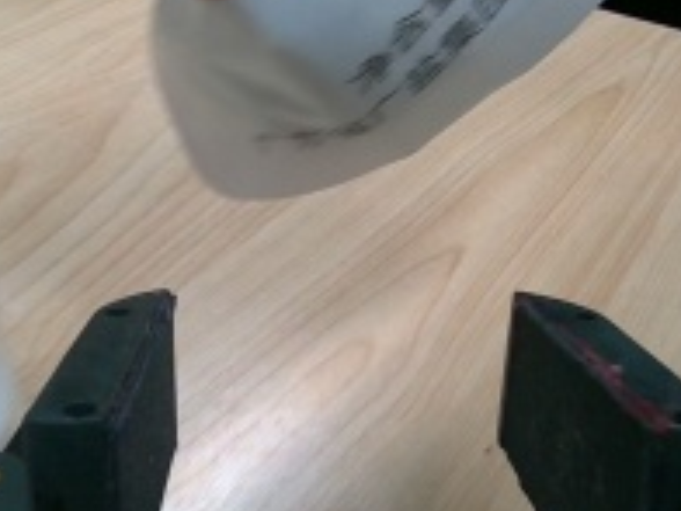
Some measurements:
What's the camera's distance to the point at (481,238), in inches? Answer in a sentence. The point at (481,238) is at a depth of 8.9in.
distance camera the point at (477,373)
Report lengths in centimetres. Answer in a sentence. The point at (477,373) sits 18.0cm from the camera.
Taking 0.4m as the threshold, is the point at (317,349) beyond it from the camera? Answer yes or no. no
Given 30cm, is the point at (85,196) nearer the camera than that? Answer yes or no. yes
